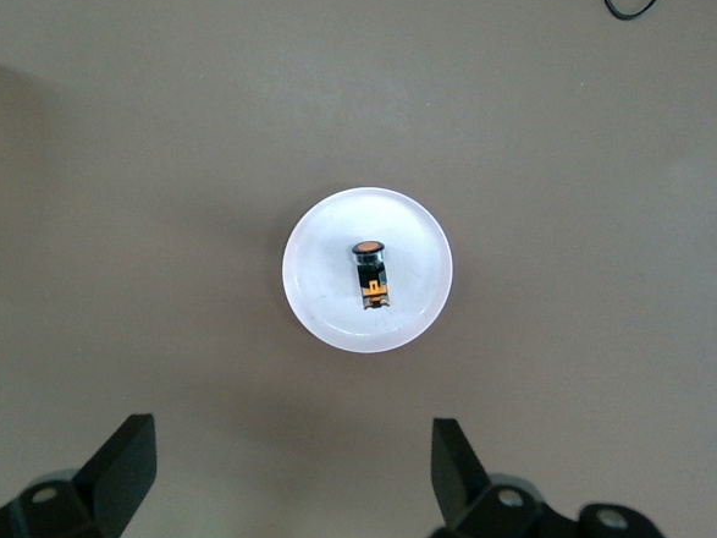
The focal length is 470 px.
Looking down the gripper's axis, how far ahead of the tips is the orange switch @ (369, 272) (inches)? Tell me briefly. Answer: Something like 13.2 in.
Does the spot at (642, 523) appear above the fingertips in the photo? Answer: No.
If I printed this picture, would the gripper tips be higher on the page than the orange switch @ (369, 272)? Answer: No.
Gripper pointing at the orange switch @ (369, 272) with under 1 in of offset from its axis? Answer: No.
